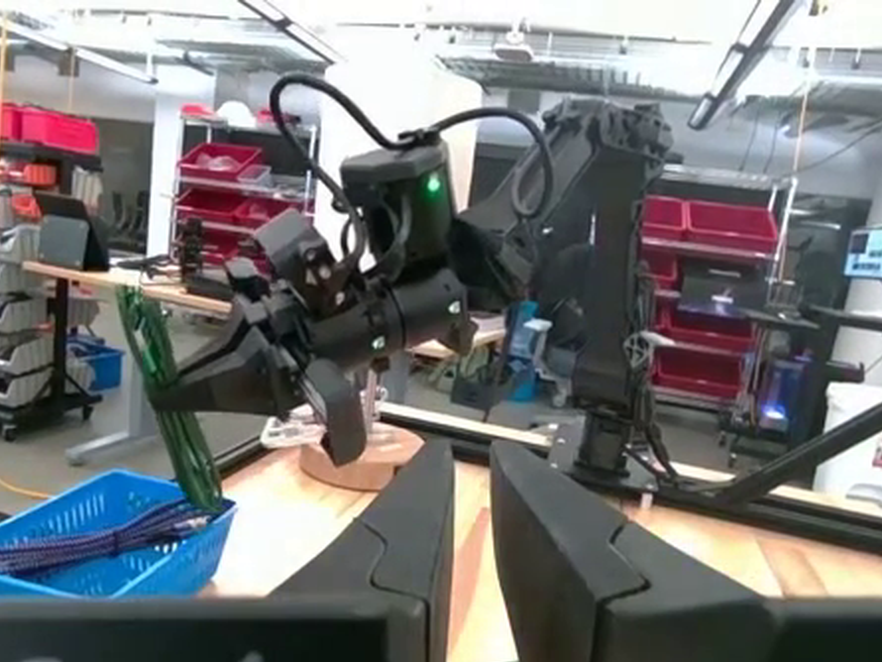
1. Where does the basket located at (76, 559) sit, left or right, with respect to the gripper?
Left.
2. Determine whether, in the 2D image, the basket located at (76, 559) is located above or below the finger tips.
Below.
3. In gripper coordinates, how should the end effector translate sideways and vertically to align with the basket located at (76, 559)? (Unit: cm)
Left by 22.6 cm, then down by 19.7 cm.
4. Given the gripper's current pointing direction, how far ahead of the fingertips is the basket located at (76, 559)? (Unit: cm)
23.7 cm.
